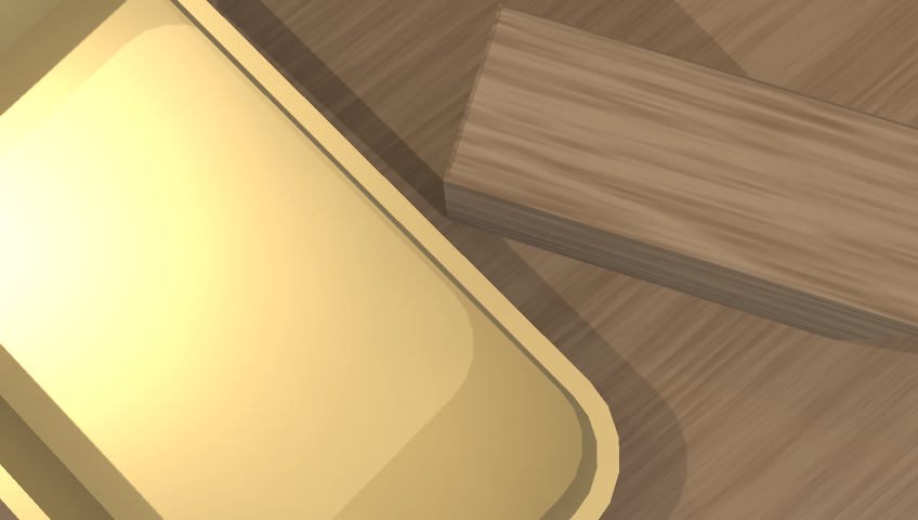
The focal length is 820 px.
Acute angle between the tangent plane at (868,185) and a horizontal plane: 0 deg
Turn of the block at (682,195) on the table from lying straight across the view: 17 deg
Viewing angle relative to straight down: 7 deg
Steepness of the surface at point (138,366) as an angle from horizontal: 0 deg
